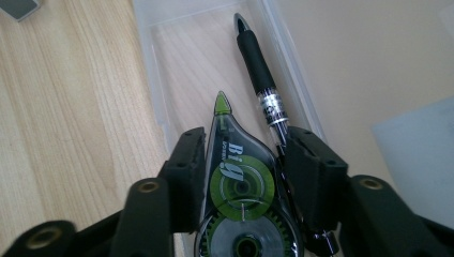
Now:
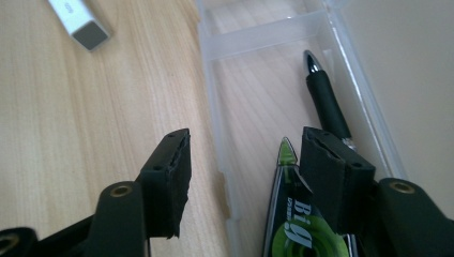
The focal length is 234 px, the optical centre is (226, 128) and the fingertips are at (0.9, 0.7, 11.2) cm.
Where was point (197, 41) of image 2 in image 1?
[133, 7]
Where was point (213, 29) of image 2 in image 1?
out of view
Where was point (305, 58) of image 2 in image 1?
[236, 20]
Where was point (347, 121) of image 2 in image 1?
[273, 75]
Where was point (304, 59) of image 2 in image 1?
[235, 21]
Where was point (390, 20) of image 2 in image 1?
out of view
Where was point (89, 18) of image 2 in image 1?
out of view
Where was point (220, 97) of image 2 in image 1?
[159, 62]
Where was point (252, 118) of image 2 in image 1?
[190, 79]
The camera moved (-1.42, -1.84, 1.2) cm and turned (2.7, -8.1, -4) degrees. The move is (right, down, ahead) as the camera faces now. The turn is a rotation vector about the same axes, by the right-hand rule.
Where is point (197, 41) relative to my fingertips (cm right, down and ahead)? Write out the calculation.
Match in image 1: (133, 7)
Lens distortion: small
With the camera's turn undone = (133, 7) rotated by (-2.7, 8.1, 4) degrees = (179, 21)
Shift in y = 21 - 41 = -20 px
Pixels from centre = 21 - 128 = -107 px
Depth = (focal length * move down - pixels from centre * move ahead) / shift = (234 * (-1.84) - (-107) * 1.2) / (-20) = (-430.56 - (-128.4)) / (-20) = -302.16 / (-20) = 15.1 cm
Right of the camera = (x - centre x) * depth / focal length = (197 - 226) * 15.1 / 234 = -1.9 cm
Down from the camera = (y - centre y) * depth / focal length = (41 - 128) * 15.1 / 234 = -5.6 cm
Offset = (right, down, depth) - fingertips = (-1.9, -5.6, 15.1) - (0.9, 0.7, 11.2) = (-2.8, -6.3, 3.9) cm
If I closed now, would that point be between the fingertips? no
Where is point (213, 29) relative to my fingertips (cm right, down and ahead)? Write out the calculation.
Match in image 1: out of view, so can't triangulate
Estimated depth ~ 15.6 cm
Right of the camera = (x - centre x) * depth / focal length = (213 - 226) * 15.6 / 234 = -0.9 cm
Down from the camera = (y - centre y) * depth / focal length = (29 - 128) * 15.6 / 234 = -6.6 cm
Offset = (right, down, depth) - fingertips = (-0.9, -6.6, 15.6) - (0.9, 0.7, 11.2) = (-1.8, -7.3, 4.4) cm
If I closed now, would that point be between the fingertips? no
